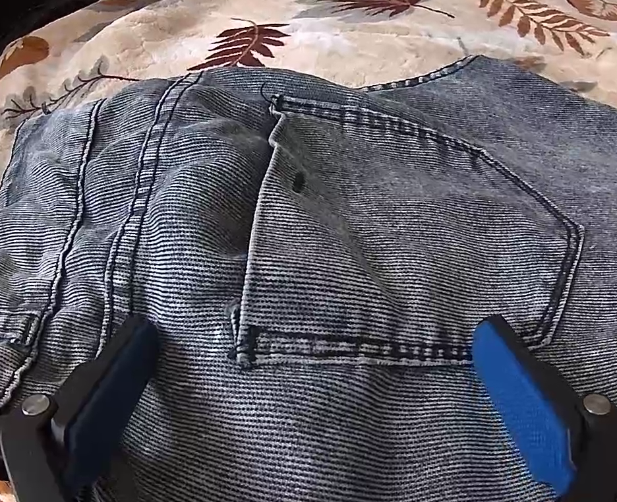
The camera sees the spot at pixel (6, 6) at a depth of 0.30 m.
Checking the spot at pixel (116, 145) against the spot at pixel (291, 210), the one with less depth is the spot at pixel (291, 210).
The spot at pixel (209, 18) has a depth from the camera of 0.33 m.
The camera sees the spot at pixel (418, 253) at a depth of 0.12 m.
